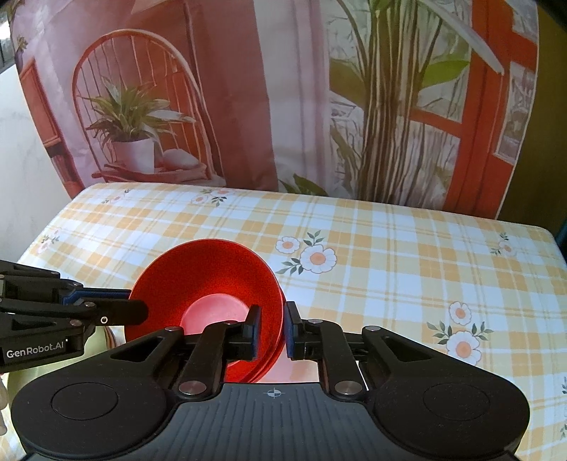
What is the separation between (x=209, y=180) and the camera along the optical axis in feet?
1.724

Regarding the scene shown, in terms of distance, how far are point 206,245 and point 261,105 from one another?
0.953ft

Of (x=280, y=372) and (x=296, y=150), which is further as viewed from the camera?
(x=296, y=150)

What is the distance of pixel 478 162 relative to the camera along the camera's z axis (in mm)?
282

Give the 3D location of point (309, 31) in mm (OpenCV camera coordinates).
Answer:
(50, -284, 257)

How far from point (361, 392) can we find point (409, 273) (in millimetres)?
235

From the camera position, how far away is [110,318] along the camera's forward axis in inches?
5.79

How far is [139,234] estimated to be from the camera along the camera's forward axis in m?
0.351

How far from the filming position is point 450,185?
1.065 feet

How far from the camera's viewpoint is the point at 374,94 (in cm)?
29.3

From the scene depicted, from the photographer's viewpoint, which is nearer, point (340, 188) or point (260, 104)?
point (260, 104)

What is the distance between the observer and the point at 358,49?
0.254m

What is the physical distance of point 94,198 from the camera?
46.5cm

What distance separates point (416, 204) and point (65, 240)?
606mm

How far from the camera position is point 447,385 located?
0.049 m

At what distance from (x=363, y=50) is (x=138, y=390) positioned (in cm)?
38.1

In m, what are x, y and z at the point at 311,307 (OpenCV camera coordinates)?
(0.038, 0.055, 0.242)

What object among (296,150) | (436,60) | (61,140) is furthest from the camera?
(61,140)

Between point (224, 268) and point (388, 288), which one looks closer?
point (224, 268)

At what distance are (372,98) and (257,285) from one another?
29.8 centimetres

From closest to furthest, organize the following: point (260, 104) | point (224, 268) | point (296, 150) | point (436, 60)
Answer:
point (224, 268), point (436, 60), point (260, 104), point (296, 150)

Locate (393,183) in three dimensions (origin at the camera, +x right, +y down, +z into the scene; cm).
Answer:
(19.4, -10.3, 37.8)

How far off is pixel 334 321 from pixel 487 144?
13.02 inches
